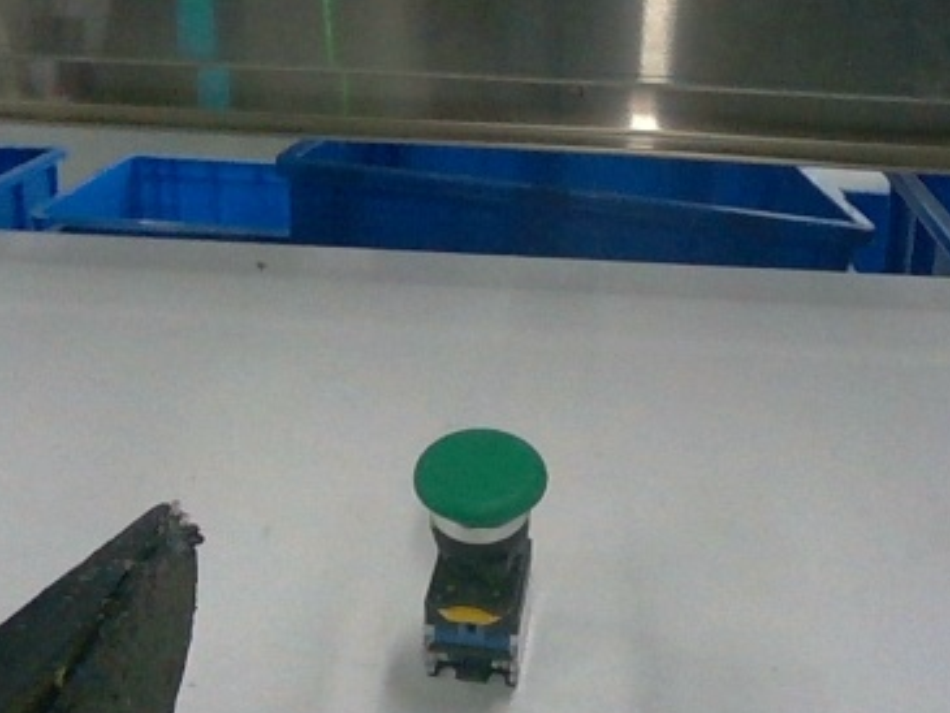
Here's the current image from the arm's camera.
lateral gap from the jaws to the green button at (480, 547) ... left 2.6 cm
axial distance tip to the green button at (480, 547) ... 14.8 cm
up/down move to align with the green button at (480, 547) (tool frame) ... down 13.8 cm
